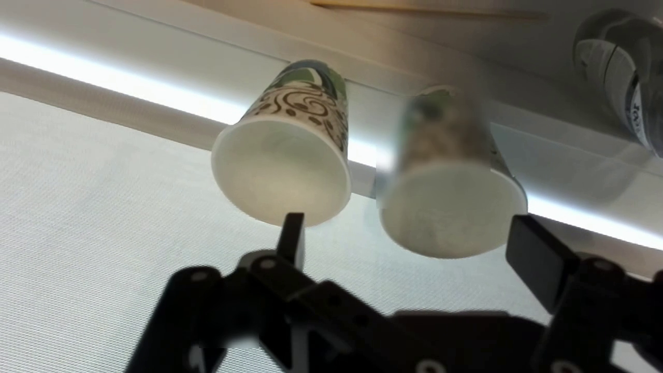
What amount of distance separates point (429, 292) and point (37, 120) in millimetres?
313

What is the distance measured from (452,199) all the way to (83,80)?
0.33m

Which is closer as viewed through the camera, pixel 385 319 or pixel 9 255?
pixel 385 319

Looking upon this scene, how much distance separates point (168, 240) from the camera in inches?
9.29

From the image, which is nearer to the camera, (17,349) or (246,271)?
(246,271)

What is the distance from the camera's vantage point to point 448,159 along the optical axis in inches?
8.57

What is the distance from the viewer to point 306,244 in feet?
0.88

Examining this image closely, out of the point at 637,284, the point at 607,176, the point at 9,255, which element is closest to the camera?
the point at 637,284

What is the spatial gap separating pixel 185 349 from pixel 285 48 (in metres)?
0.27

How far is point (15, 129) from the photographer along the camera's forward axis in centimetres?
27.3

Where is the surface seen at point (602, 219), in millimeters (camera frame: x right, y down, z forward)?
(267, 32, 378)

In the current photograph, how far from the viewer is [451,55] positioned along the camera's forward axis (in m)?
0.37

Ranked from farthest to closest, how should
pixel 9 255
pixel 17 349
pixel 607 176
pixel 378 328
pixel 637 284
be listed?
1. pixel 607 176
2. pixel 9 255
3. pixel 17 349
4. pixel 637 284
5. pixel 378 328

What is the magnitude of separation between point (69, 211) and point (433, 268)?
0.24 metres

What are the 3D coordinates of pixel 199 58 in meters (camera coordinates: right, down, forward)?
(-0.115, -0.111, 0.326)

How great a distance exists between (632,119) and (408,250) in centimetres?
19.3

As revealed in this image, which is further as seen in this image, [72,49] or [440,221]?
[72,49]

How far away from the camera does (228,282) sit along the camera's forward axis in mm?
113

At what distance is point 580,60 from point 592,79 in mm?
27

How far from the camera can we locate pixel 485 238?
0.24 m

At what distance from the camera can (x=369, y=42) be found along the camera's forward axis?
33.9 cm

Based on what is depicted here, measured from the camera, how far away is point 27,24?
324mm

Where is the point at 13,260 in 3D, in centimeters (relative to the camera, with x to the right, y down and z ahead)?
(-17.2, 3.9, 20.4)
